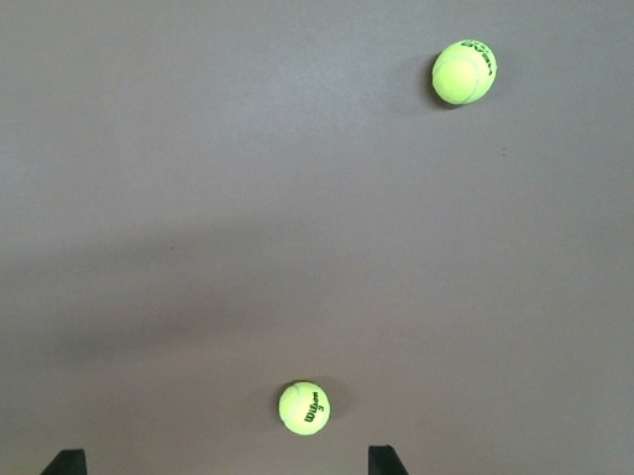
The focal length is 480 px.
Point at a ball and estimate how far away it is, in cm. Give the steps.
Position in the image: (464, 68)
Edge pixels: (433, 72), (496, 72)
Span in the image = 496 − 433 = 63 px
Physical span ≈ 6.5 cm
Depth = focal length × physical span ÷ span in the image = 480 × 6.5 ÷ 63 = 49.5 cm
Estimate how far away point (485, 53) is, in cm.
50.9
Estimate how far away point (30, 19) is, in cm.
54.4
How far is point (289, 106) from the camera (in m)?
0.572
